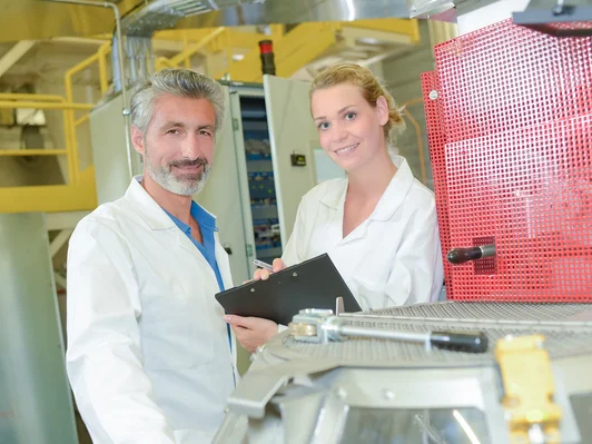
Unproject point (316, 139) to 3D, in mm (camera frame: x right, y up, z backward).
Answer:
(119, 475, -3594)

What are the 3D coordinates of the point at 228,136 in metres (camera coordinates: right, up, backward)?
(-0.37, 0.47, -3.40)

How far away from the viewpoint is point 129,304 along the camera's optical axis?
1336 mm

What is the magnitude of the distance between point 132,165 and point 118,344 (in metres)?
2.14

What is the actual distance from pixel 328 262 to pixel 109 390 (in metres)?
0.50

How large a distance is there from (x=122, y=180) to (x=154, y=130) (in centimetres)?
186

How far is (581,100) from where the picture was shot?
990 millimetres

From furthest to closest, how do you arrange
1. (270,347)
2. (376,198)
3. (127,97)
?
1. (127,97)
2. (376,198)
3. (270,347)

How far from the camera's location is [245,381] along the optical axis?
79 cm

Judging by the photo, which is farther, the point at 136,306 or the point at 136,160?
the point at 136,160

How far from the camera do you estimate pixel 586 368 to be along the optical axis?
2.22ft

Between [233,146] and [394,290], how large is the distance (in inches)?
77.0

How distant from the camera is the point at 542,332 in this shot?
2.70 feet

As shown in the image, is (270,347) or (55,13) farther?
(55,13)

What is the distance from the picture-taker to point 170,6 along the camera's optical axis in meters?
3.13

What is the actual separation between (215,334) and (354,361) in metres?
0.87

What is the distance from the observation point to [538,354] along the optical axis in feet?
2.10

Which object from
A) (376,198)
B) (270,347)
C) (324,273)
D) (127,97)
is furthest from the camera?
(127,97)

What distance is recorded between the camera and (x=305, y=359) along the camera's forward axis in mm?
807

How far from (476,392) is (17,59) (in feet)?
21.2

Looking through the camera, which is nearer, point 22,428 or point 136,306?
point 136,306

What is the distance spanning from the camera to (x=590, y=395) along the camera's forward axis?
87 centimetres

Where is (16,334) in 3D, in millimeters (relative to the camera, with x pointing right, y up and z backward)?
(-1501, -603, -3337)
